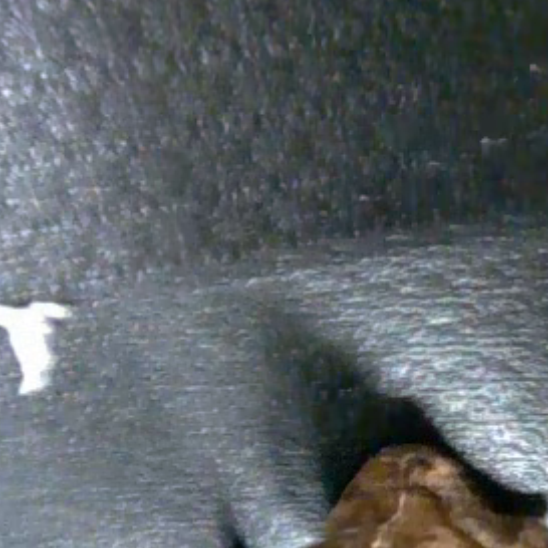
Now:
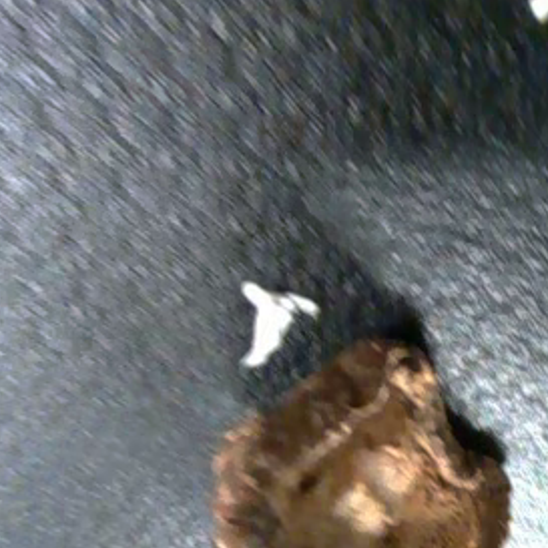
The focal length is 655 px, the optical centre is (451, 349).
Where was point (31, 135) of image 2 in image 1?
out of view
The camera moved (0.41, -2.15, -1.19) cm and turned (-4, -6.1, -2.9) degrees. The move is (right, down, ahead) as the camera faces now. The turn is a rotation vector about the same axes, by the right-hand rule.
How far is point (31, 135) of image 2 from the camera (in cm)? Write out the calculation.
Match in image 1: out of view, so can't triangulate
Estimated depth ≈ 7.3 cm
